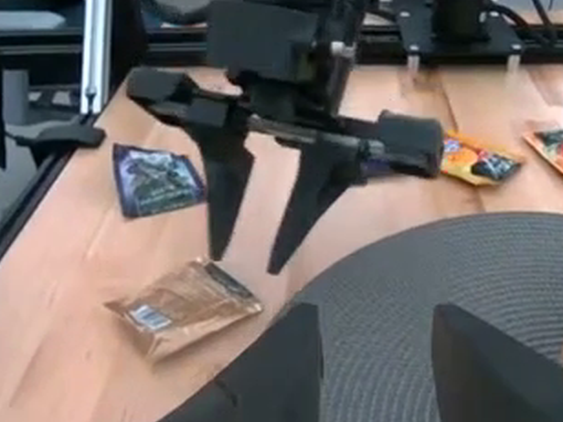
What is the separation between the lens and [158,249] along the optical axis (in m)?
0.41

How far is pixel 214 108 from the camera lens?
1.086 feet

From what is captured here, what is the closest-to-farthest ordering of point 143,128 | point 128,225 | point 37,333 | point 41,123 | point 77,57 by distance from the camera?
point 37,333
point 128,225
point 143,128
point 41,123
point 77,57

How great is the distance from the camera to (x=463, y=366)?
0.09 meters

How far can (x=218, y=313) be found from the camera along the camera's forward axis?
34.4 centimetres

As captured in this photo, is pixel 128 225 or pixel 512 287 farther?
pixel 128 225

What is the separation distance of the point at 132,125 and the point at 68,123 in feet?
0.22

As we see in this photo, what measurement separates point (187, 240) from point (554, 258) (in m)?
0.25

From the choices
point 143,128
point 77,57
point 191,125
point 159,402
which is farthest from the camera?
point 77,57

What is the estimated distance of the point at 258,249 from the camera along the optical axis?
403 mm

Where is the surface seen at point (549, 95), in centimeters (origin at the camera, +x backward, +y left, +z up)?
(-56.7, -26.3, 11.3)

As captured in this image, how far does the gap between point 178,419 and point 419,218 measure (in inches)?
14.70

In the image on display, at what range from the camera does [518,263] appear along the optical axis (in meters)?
0.37

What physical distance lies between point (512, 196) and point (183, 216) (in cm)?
24.5

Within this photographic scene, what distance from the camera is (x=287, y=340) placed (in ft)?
0.28

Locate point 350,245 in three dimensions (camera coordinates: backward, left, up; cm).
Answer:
(-40.0, -4.7, -2.4)

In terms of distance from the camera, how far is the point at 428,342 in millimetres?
324

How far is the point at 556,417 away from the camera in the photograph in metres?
0.06

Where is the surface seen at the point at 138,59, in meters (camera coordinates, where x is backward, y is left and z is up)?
(-0.671, 0.156, 0.166)

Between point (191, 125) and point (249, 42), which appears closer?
point (249, 42)

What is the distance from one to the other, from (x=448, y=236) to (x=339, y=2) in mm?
174

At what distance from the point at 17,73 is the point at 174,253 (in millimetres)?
398

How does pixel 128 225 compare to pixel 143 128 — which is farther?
pixel 143 128
